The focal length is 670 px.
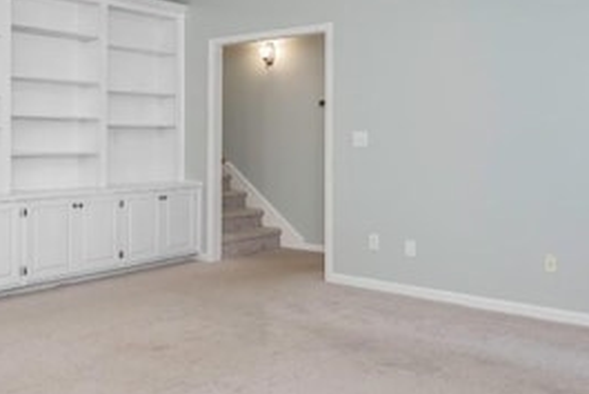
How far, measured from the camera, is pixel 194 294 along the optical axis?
16.5 feet

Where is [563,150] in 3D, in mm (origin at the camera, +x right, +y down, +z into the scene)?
(1683, -316, 4474)

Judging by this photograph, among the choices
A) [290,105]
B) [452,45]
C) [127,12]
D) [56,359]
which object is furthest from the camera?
[290,105]

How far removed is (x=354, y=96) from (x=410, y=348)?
218 cm

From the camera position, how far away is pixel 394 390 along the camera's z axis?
10.7 feet

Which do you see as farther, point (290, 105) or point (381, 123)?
point (290, 105)

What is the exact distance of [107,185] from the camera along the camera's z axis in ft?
18.7

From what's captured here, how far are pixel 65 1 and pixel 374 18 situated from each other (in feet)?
8.47

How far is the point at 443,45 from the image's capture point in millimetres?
4905

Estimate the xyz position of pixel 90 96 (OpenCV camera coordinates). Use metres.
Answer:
(-1.81, -0.88, 5.66)

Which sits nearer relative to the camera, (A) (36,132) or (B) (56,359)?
(B) (56,359)

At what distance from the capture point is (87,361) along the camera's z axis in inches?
137

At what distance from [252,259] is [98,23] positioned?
2.66 metres

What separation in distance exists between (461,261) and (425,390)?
5.91 ft

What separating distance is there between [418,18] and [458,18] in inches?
12.0

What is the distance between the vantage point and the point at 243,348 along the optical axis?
12.4ft

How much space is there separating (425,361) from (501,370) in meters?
0.37

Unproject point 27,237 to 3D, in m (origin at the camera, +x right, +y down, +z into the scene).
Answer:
(-2.03, 0.30, 4.90)

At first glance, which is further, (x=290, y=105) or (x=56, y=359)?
(x=290, y=105)

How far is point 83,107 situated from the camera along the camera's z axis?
18.6ft

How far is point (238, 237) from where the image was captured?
265 inches

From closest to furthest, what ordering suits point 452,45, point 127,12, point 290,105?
point 452,45, point 127,12, point 290,105

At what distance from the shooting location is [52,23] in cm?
534
